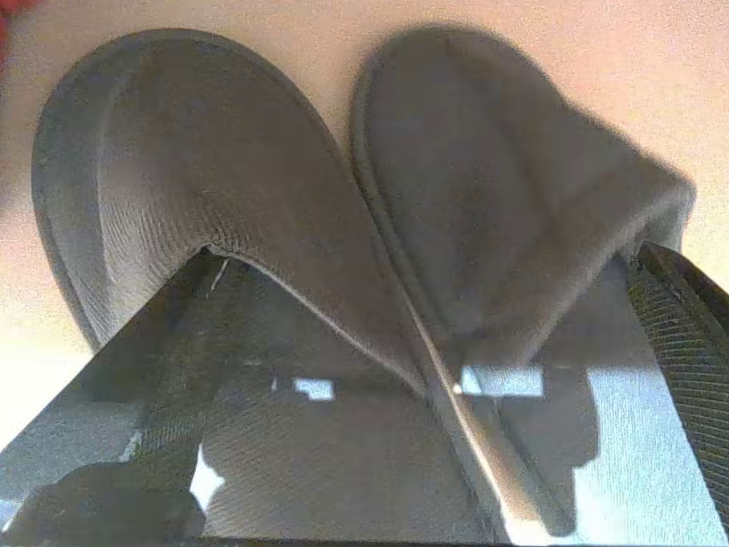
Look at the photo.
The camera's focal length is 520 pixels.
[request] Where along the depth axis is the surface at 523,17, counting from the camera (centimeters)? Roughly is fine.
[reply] 28
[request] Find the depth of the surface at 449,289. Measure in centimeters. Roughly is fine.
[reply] 19
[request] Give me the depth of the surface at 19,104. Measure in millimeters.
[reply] 225
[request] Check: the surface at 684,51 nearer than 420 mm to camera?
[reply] Yes
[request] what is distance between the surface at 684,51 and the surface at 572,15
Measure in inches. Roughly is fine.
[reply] 3
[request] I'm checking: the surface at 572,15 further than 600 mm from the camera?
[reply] No
